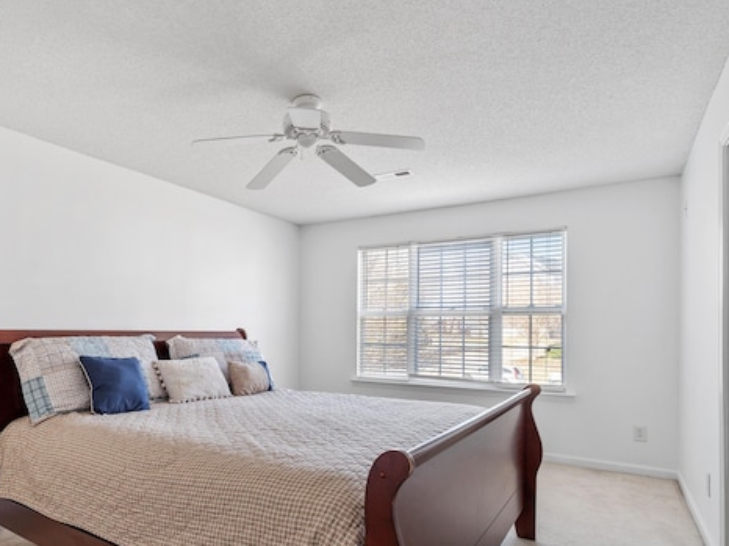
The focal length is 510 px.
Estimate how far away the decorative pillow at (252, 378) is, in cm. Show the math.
Opposite edges: (227, 379), (271, 379)
Actual span ≈ 30.3 cm
Span in the image = 271 - 227 = 44 px
Distance from the camera = focal length × actual span / span in the image = 510 × 30.3 / 44 = 351.2 cm
